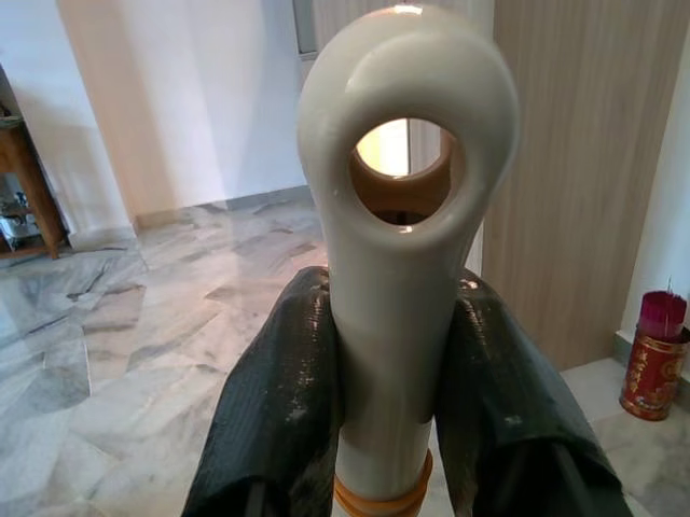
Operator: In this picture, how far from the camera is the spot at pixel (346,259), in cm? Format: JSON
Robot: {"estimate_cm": 6.4}
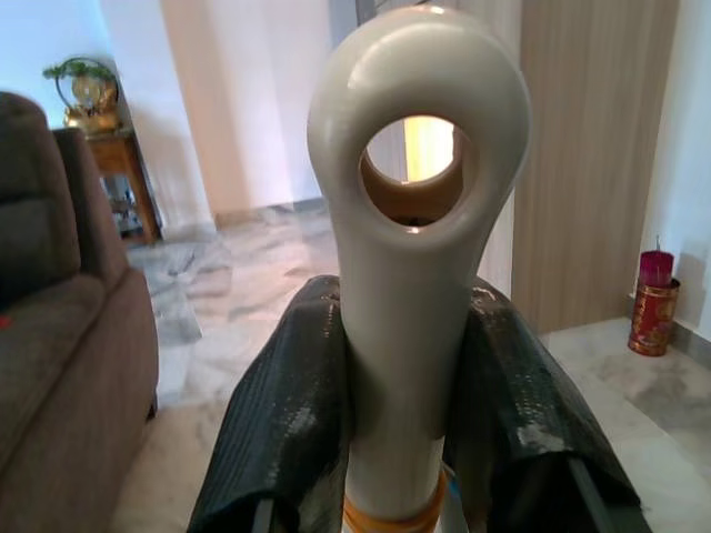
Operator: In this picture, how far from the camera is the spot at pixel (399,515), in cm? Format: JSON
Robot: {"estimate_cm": 9.3}
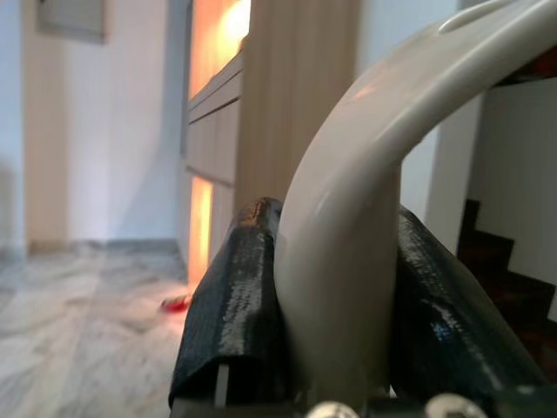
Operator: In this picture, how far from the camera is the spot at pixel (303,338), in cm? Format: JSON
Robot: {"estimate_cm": 6.4}
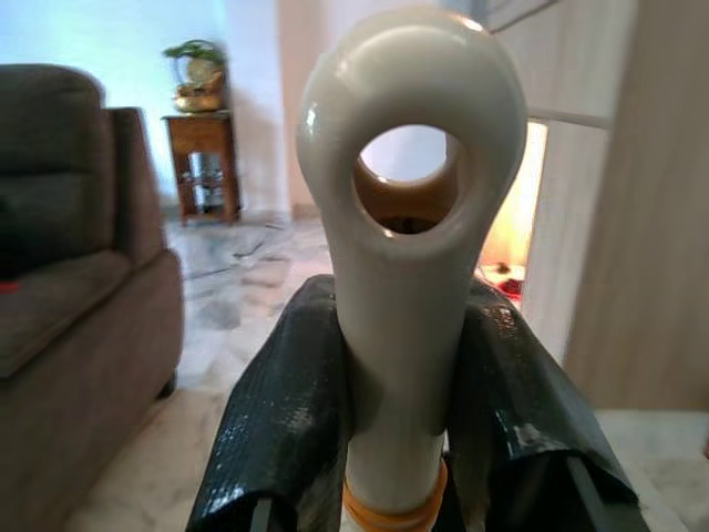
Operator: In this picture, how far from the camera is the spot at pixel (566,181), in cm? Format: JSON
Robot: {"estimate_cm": 121.8}
